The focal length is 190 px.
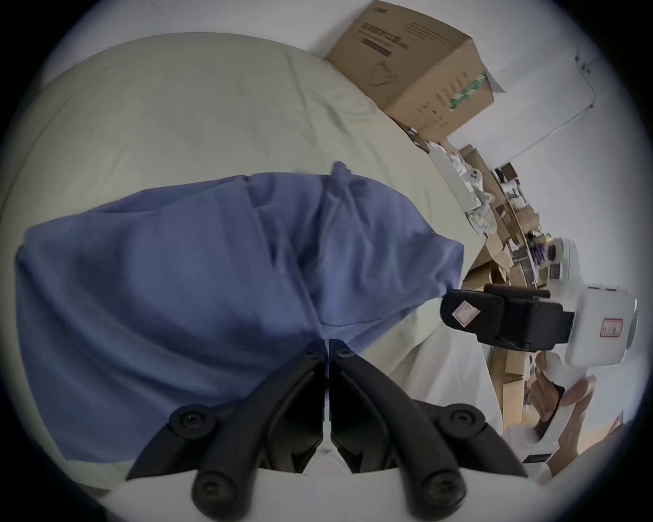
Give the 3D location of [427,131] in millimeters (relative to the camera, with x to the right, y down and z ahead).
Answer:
(484, -631, 712)

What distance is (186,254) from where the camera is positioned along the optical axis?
10.4 cm

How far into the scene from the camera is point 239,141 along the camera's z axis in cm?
16.5

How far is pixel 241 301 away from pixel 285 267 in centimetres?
3.9

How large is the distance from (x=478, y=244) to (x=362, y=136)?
573 mm

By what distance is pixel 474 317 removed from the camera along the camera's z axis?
0.418ft

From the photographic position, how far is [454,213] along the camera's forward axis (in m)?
0.479

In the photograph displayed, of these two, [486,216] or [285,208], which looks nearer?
[285,208]

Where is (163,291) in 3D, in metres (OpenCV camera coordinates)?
(-0.099, 0.018, 0.089)

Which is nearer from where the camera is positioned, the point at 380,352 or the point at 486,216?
the point at 380,352

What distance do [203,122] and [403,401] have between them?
27.6 centimetres

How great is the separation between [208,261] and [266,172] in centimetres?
10.5

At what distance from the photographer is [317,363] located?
0.081 m

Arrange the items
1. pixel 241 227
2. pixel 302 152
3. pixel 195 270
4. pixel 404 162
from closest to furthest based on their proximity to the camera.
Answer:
pixel 195 270, pixel 241 227, pixel 302 152, pixel 404 162

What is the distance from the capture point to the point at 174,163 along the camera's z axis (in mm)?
120

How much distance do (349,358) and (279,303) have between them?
6.3 cm

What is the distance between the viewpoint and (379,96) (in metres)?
0.544

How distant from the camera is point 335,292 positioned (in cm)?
14.9

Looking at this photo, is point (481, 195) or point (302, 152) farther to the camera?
point (481, 195)

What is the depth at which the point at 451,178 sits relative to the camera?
23.16 inches

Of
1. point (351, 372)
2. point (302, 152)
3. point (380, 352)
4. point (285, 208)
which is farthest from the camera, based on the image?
point (302, 152)

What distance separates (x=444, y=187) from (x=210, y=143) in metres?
0.659

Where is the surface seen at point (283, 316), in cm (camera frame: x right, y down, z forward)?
(-2.9, 3.7, 12.4)
